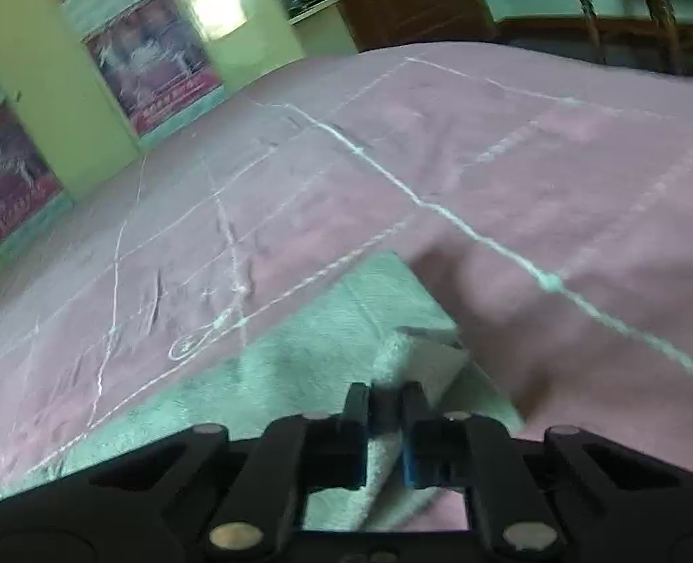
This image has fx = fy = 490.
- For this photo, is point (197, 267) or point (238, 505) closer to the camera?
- point (238, 505)
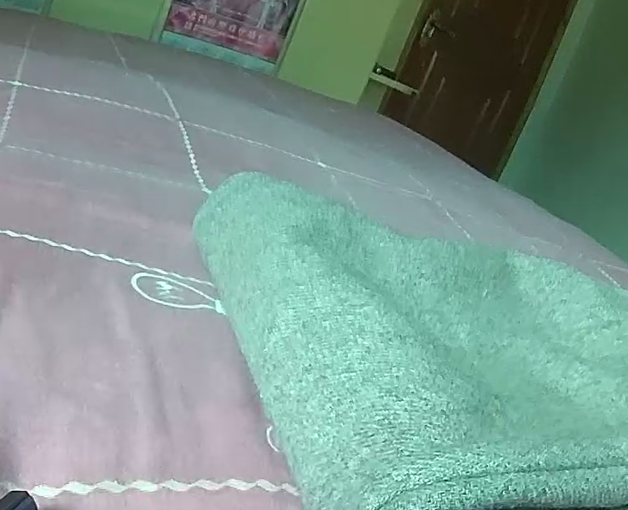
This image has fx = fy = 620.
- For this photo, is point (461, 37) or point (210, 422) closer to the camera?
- point (210, 422)
